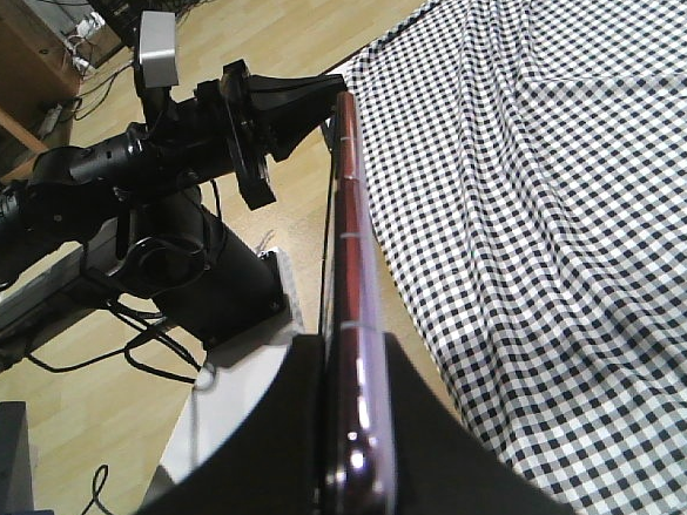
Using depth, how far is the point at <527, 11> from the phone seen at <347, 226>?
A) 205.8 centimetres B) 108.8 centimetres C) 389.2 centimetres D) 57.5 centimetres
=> B)
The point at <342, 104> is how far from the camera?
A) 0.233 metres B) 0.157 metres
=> A)
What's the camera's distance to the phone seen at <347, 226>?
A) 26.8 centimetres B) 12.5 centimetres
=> B)
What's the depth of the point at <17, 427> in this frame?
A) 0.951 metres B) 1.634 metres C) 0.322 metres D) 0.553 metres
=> D)
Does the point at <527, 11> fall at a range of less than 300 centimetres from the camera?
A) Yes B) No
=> A)
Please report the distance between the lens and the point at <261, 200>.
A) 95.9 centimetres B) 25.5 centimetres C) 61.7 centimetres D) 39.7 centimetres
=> D)
